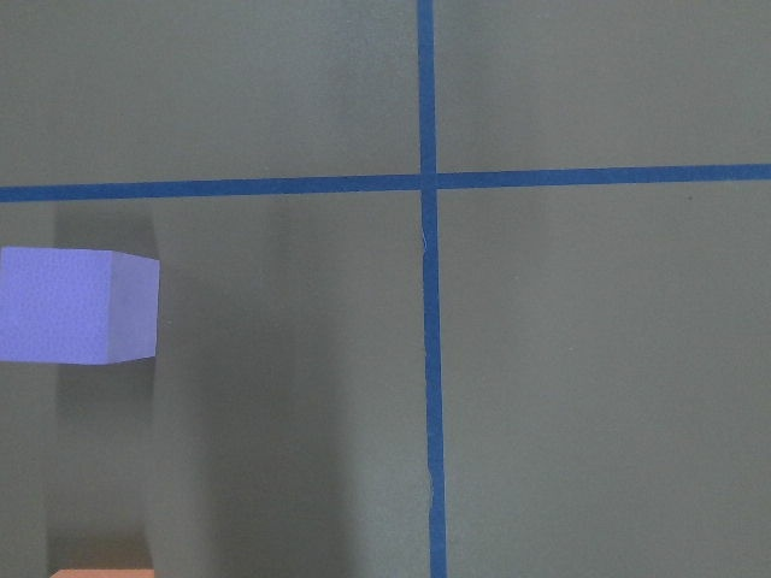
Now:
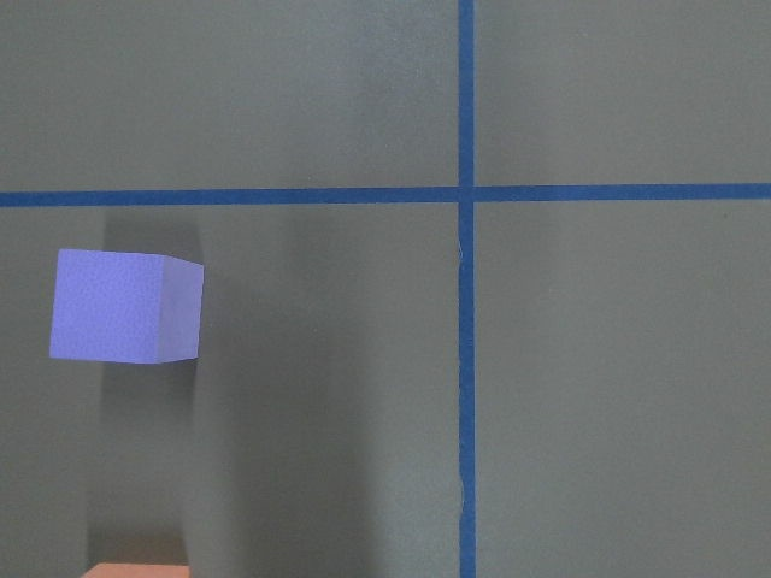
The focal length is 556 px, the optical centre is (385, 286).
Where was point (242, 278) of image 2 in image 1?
[200, 273]
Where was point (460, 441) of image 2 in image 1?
[428, 433]
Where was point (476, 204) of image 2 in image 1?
[439, 191]
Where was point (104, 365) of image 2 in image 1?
[58, 367]
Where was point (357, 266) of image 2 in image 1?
[318, 258]
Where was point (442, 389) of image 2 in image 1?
[409, 381]
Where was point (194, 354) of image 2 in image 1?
[151, 353]
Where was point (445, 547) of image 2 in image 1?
[415, 541]
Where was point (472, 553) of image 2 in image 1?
[443, 546]
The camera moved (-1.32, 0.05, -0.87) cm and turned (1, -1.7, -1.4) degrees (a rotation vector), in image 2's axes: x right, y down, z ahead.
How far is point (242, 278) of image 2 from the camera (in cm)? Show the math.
In image 1: (200, 273)
Lens distortion: small
Without the rotation = (200, 273) rotated by (-1, 1.7, 1.4) degrees = (218, 279)
Shift in x = 218 - 242 = -24 px
Pixels from centre = 218 - 385 = -167 px
Depth = (focal length * move right - pixels from centre * move ahead) / shift = (556 * (-1.32) - (-167) * (-0.87)) / (-24) = (-733.92 - 145.29) / (-24) = -879.21 / (-24) = 36.6 cm
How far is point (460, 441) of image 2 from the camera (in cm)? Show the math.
In image 1: (428, 433)
Lens distortion: small
Without the rotation = (428, 433) rotated by (-1, 1.7, 1.4) degrees = (441, 445)
Shift in x = 441 - 460 = -19 px
Pixels from centre = 441 - 385 = 56 px
Depth = (focal length * move right - pixels from centre * move ahead) / shift = (556 * (-1.32) - 56 * (-0.87)) / (-19) = (-733.92 - (-48.72)) / (-19) = -685.2 / (-19) = 36.1 cm
